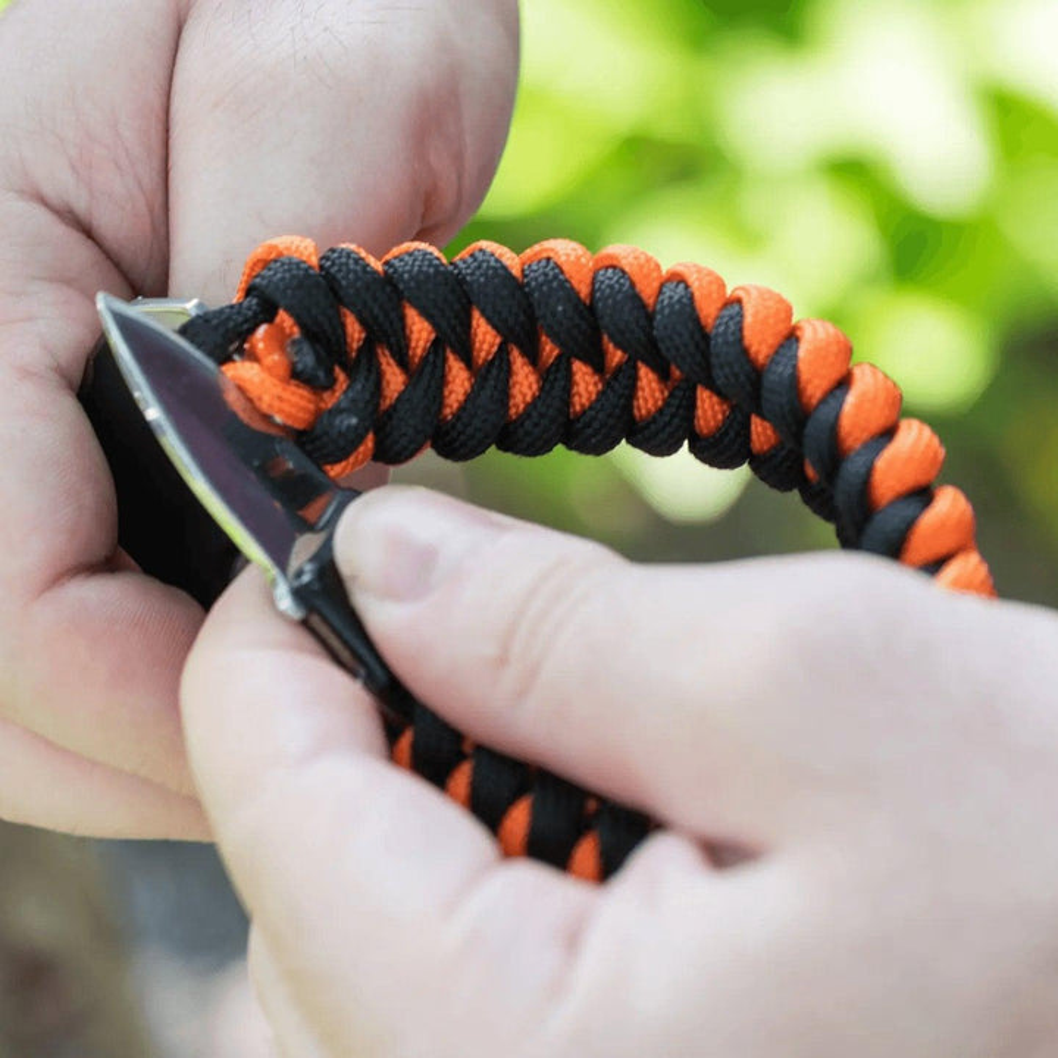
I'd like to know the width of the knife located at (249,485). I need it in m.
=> Approx. 0.011 meters.
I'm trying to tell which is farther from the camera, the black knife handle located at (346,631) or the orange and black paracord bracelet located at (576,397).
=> The orange and black paracord bracelet.
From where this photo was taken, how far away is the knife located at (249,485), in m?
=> Approx. 0.224 meters.
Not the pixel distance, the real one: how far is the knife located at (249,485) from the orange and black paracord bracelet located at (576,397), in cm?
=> Approx. 4.5 centimeters.
